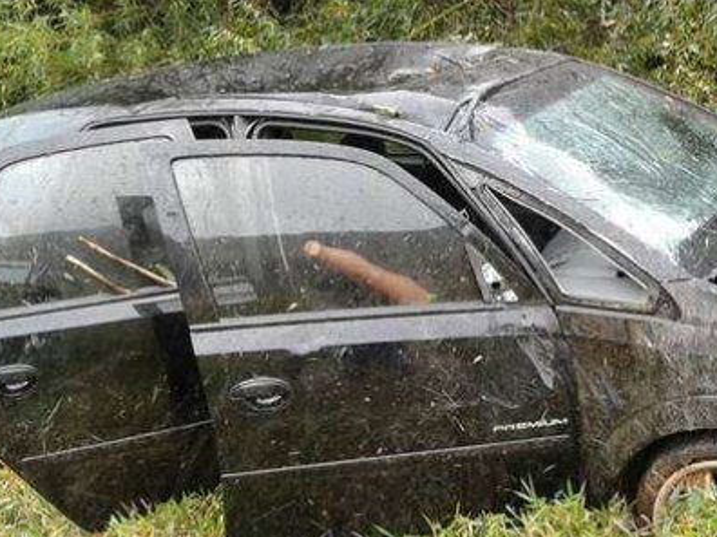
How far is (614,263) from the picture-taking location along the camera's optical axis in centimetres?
275

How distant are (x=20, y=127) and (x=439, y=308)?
164 centimetres

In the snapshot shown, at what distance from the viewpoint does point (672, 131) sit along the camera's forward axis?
11.3 feet

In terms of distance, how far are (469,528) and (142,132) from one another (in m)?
1.54

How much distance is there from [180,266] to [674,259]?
1.33 metres

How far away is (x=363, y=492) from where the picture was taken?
2.98 metres

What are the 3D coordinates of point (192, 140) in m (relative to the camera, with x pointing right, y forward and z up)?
(-0.50, 3.14, 0.39)

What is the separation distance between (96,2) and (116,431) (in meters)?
4.15

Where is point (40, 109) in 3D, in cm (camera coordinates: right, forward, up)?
(-111, 364, 55)

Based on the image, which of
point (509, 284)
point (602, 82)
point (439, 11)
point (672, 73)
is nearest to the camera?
point (509, 284)

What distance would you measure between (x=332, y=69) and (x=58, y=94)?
1096mm

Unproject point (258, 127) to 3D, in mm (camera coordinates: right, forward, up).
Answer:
(-302, 3156, 424)

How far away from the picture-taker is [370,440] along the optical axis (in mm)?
2922

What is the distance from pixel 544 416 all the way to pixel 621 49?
329 cm

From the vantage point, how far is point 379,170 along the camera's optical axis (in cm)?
292

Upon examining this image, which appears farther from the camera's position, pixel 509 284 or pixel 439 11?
pixel 439 11

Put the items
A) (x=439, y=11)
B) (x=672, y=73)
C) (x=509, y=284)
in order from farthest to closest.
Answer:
(x=439, y=11)
(x=672, y=73)
(x=509, y=284)

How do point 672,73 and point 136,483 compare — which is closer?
point 136,483

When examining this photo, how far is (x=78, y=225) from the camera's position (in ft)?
10.6

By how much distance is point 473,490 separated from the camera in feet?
9.72

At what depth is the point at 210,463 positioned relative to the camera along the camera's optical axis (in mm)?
3332

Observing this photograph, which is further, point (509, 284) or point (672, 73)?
point (672, 73)

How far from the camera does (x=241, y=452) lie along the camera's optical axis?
9.47 feet
